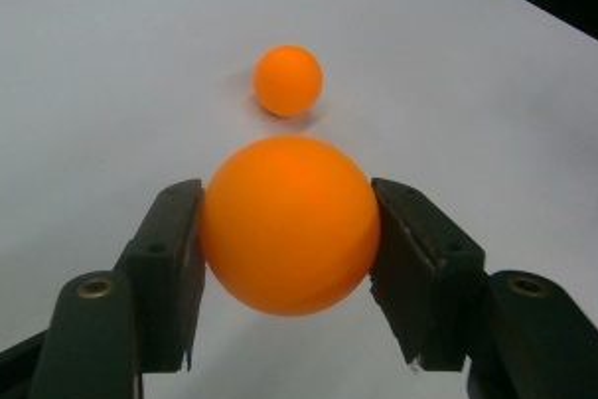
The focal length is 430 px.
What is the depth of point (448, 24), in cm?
38.3
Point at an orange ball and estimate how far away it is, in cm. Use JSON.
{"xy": [287, 74], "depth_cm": 23.3}
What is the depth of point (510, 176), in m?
0.27
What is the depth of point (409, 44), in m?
0.34
